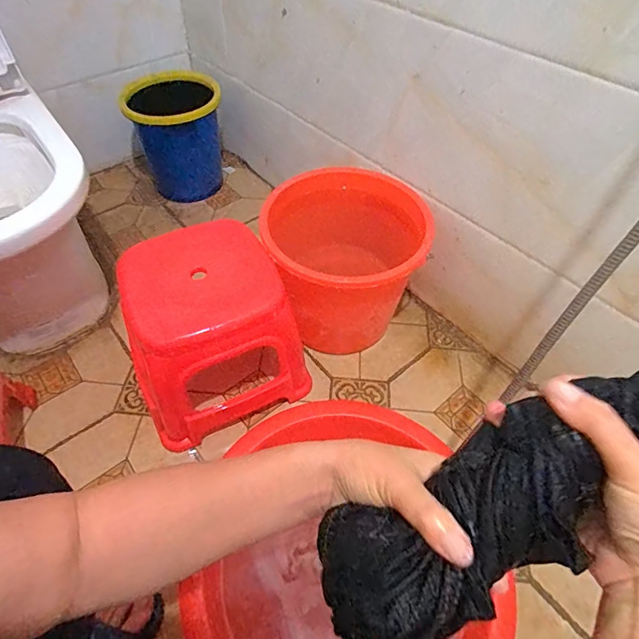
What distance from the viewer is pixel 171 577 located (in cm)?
35.0

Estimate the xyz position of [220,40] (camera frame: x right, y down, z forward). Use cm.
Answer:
(-27.1, -76.4, 114.9)

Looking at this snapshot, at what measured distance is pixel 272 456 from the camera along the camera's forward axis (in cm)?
36.1

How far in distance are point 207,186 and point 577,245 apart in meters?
0.96

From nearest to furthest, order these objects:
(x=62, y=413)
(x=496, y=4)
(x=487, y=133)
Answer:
(x=496, y=4) < (x=487, y=133) < (x=62, y=413)

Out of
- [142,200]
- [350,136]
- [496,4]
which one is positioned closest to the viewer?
[496,4]

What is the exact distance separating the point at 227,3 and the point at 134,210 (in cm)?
59.5

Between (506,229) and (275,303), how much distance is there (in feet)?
1.40

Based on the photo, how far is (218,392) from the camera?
2.944 ft

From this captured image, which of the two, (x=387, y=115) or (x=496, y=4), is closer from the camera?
(x=496, y=4)

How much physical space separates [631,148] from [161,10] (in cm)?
119.4

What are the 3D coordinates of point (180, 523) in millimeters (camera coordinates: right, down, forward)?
(-108, 155, 353)

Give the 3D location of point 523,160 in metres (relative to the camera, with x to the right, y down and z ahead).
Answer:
(0.327, -0.258, 0.704)

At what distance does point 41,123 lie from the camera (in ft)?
2.78

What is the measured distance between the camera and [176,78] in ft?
3.72

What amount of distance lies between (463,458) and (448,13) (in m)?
0.68

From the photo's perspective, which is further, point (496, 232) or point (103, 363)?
point (103, 363)

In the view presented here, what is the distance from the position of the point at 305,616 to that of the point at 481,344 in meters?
0.63

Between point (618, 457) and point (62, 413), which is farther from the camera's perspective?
point (62, 413)

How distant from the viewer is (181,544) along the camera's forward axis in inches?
13.83

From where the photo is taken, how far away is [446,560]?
0.27m

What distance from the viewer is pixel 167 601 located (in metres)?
0.69

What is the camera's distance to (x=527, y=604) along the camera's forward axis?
69.9 cm
